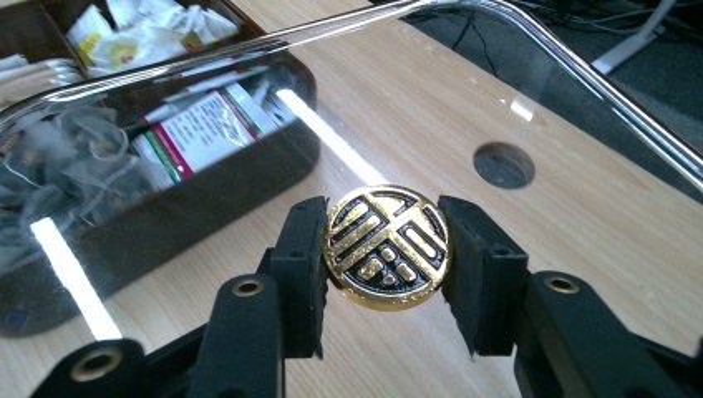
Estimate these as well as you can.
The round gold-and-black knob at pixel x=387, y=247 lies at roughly 8.9 cm from the camera.
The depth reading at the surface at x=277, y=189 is 26.6 cm.
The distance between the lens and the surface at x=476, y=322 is 7.5 cm.
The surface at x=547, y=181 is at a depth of 28.6 cm.
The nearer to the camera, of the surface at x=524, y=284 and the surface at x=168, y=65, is the surface at x=524, y=284.
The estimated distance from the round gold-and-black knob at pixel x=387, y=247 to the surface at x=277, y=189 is 18.9 cm.
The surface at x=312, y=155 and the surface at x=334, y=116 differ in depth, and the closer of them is the surface at x=312, y=155.
